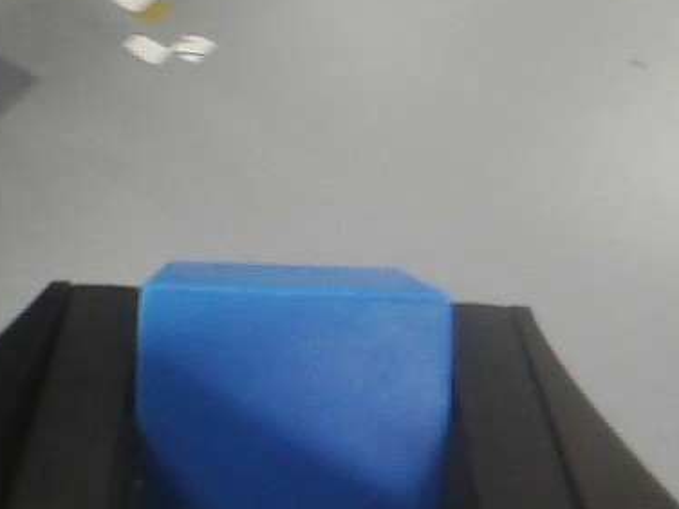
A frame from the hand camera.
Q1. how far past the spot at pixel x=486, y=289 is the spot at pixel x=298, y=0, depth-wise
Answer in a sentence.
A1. My estimate is 0.26 m.

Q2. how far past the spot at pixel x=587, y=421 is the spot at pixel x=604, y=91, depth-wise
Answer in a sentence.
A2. My estimate is 1.44 m.

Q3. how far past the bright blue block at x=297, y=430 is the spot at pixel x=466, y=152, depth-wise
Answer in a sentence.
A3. My estimate is 1.25 m.

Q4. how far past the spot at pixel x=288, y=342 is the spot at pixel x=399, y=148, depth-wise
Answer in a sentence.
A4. My estimate is 1.20 m.

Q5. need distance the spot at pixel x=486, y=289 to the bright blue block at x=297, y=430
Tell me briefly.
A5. Just about 1.06 m.

